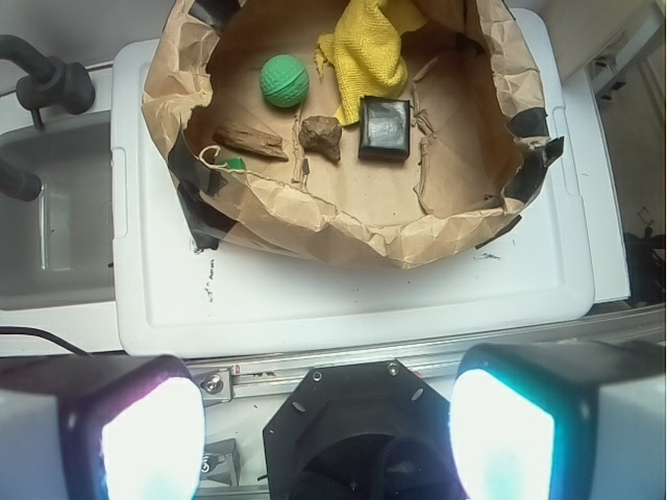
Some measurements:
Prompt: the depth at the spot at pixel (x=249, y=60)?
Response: 30.5 centimeters

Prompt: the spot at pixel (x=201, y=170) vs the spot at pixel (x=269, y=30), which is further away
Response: the spot at pixel (x=269, y=30)

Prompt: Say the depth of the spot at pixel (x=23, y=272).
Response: 30.3 centimeters

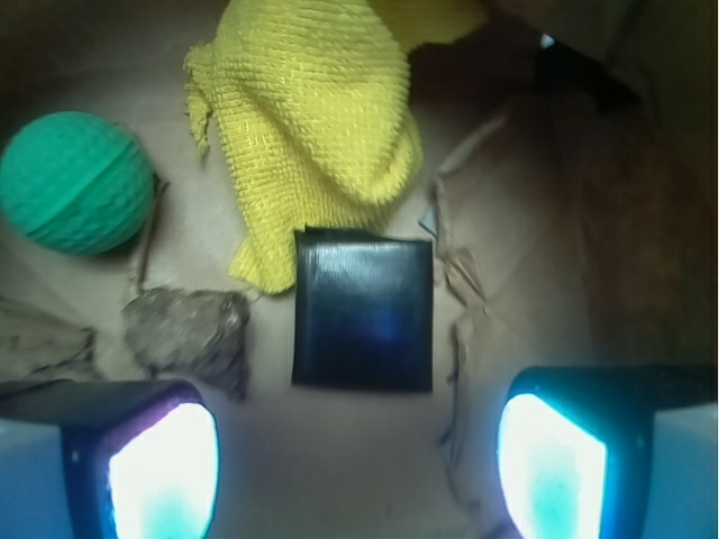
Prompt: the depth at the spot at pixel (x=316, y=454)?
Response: 12.3 centimeters

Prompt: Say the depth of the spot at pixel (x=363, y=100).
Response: 9.3 centimeters

